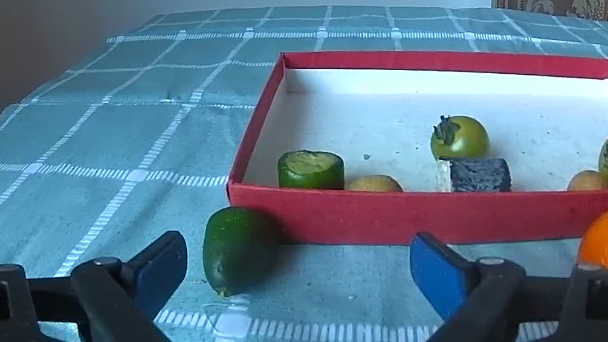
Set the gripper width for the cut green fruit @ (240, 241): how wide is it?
I'd put it at 3.1 cm.
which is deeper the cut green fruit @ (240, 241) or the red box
Farther: the red box
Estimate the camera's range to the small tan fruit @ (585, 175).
Around 20.0 cm.
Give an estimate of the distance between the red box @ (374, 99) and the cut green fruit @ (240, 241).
About 19.9 cm apart.
